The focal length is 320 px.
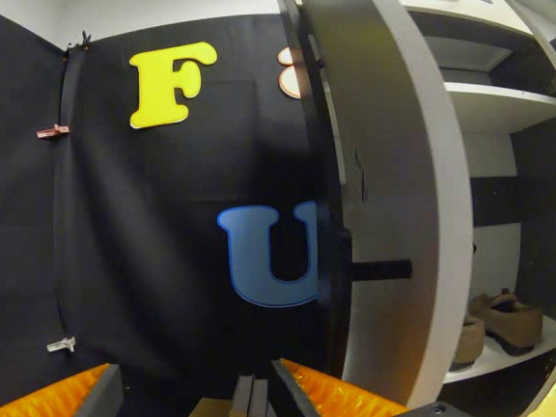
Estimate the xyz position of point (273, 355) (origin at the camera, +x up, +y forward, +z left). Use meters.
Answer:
(-0.525, 0.885, -0.013)

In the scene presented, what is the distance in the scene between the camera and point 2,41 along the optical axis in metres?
0.49

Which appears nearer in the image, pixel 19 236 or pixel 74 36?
pixel 19 236

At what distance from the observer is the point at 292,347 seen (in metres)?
0.89

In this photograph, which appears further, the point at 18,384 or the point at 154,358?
the point at 154,358

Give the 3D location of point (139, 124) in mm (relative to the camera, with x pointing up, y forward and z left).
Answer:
(301, 840, 406)

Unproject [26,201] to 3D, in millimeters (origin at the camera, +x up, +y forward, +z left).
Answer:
(30, 608, 644)

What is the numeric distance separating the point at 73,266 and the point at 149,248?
0.24 metres

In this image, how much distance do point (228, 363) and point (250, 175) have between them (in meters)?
0.67

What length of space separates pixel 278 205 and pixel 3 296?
0.79m

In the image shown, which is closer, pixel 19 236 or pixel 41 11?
pixel 19 236

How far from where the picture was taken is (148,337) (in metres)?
0.80

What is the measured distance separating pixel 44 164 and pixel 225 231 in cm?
58.4

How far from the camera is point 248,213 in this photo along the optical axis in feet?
2.91

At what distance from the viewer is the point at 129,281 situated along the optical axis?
2.617 ft

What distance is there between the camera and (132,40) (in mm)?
856

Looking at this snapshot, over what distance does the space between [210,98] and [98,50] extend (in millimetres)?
489

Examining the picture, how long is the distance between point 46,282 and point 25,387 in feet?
1.14

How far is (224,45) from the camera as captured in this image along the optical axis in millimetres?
893

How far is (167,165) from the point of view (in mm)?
858

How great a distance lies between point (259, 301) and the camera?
885 mm
